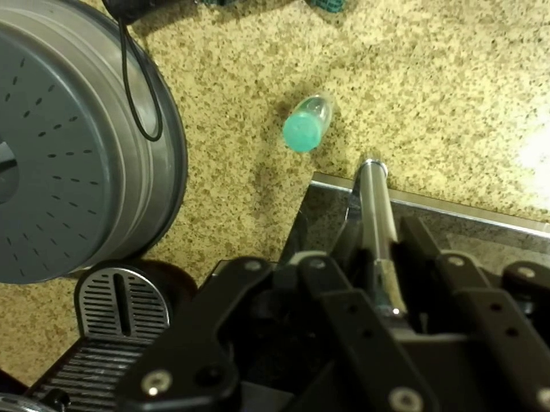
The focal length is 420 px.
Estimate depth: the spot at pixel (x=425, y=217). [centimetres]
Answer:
34.9 centimetres.
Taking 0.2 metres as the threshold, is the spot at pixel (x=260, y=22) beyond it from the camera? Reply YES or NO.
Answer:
YES.
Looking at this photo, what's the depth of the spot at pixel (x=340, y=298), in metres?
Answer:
0.102 metres.
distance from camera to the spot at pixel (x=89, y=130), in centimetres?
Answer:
31.2 centimetres.
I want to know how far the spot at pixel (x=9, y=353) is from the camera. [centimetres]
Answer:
52.3 centimetres.
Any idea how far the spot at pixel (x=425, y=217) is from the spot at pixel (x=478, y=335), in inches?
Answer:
10.8 inches.
